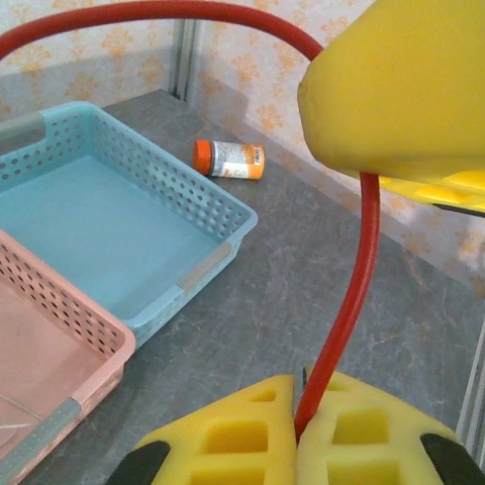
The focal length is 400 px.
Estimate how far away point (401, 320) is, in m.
0.56
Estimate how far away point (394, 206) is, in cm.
71.2
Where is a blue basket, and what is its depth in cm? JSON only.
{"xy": [119, 216], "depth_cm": 51.4}
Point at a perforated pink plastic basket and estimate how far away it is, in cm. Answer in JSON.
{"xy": [57, 353], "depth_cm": 37.8}
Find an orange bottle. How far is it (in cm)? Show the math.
Position in the image: (216, 159)
Opposite edges: (193, 156), (264, 163)
Apparent size = sqrt((264 - 193)^2 + (163 - 156)^2) = 71 px
True size ≈ 10.9 cm
Distance = focal length * true size / apparent size = 400 * 10.9 / 71 = 61.4 cm
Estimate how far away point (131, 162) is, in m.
0.54
